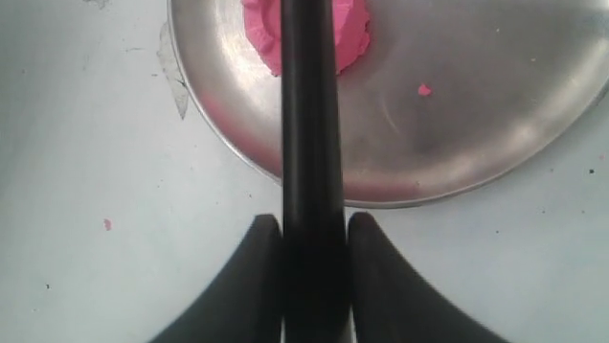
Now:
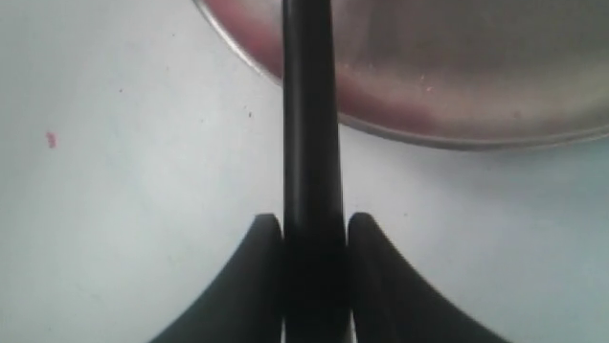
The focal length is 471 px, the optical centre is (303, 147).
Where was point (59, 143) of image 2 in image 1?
[113, 226]
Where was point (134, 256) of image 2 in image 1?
[172, 307]
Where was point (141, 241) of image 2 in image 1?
[177, 296]
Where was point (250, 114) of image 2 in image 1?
[250, 195]
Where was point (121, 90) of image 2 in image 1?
[158, 186]
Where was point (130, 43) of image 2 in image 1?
[164, 153]
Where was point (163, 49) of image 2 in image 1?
[188, 156]
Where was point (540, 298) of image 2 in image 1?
hidden
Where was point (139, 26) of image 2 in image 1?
[170, 141]
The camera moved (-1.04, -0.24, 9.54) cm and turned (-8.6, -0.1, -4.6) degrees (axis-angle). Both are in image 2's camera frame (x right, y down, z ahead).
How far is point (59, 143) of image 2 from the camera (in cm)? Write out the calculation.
In image 1: (113, 226)
Lens distortion: small
Corrected for the turn = (113, 226) rotated by (8.6, 0.1, 4.6) degrees = (113, 139)
Disparity in x = 113 - 59 = 54 px
Pixels from centre = 113 - 303 = -190 px
Depth = (focal length * move right - pixels from centre * move ahead) / disparity = (471 * (-1.04) - (-190) * 9.54) / 54 = (-489.84 - (-1812.6)) / 54 = 1322.76 / 54 = 24.5 cm
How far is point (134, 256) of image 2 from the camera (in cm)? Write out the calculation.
In image 1: (172, 307)
Lens distortion: small
Corrected for the turn = (172, 307) rotated by (8.6, 0.1, 4.6) degrees = (168, 221)
Disparity in y = 221 - 256 = -35 px
Pixels from centre = 221 - 147 = 74 px
Depth = (focal length * move down - pixels from centre * move ahead) / disparity = (471 * (-0.24) - 74 * 9.54) / (-35) = (-113.04 - 705.96) / (-35) = -819 / (-35) = 23.4 cm
